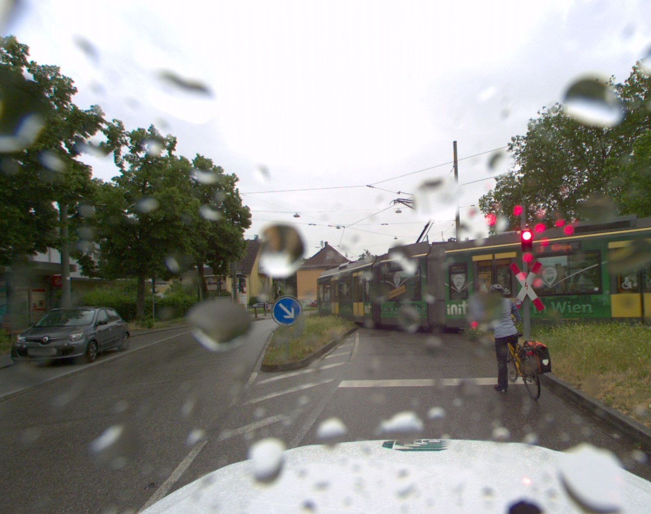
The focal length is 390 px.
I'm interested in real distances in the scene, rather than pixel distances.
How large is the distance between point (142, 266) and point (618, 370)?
2408 cm

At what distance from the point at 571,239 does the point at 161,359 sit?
11456 millimetres

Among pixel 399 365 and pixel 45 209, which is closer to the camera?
pixel 399 365

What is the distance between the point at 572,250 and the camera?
10382mm

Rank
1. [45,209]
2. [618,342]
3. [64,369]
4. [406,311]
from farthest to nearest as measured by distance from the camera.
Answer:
[45,209] > [406,311] > [64,369] > [618,342]

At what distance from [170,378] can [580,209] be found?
35.2m

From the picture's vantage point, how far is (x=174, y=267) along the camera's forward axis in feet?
101

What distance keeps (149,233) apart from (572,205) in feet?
95.0

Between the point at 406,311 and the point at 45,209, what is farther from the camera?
the point at 45,209

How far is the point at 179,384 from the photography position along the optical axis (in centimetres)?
807

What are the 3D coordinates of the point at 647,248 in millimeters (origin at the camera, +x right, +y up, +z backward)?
(10173, 348, -10578)

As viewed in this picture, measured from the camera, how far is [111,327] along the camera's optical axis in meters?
14.0

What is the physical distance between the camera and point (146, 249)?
24251 mm

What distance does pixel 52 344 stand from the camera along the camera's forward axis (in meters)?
11.9

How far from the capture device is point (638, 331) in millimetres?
7343

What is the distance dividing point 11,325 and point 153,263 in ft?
20.5

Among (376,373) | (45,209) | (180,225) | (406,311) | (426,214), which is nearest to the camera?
(376,373)

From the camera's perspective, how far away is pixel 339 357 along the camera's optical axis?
356 inches

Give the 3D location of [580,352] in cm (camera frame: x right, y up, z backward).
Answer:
(463, -169, -620)

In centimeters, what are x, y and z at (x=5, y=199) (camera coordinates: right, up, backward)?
(-1069, 183, -1655)

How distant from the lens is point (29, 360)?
11.8m

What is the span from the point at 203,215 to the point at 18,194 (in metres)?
9.83

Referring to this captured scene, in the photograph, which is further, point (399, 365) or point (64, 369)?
point (64, 369)
